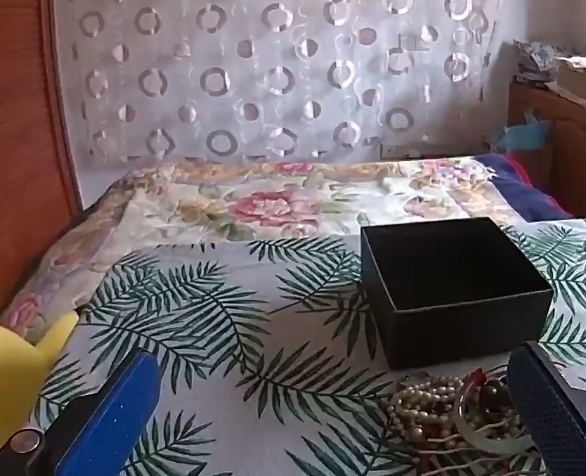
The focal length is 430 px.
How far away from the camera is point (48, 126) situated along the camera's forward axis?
1129 mm

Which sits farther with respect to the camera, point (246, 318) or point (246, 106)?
point (246, 106)

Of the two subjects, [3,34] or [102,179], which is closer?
[3,34]

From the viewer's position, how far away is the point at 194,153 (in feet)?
7.205

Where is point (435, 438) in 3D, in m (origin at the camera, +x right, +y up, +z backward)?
(0.086, -0.126, -0.239)

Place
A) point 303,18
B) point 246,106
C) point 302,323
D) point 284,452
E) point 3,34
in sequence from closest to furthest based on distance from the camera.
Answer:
point 284,452 → point 302,323 → point 3,34 → point 303,18 → point 246,106

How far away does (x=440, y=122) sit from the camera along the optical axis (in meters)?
2.148

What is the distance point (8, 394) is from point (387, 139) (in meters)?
2.077

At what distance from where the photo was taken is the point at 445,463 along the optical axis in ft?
0.739

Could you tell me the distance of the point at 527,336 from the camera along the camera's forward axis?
0.960 feet

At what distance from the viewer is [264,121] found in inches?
84.43

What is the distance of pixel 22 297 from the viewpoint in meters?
0.802

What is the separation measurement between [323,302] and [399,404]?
137mm

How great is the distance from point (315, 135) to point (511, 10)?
1.296 meters

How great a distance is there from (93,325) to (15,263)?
30.94 inches

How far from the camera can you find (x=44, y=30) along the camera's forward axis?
3.377ft

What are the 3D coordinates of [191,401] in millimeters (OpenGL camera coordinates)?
(-74, -116, -289)
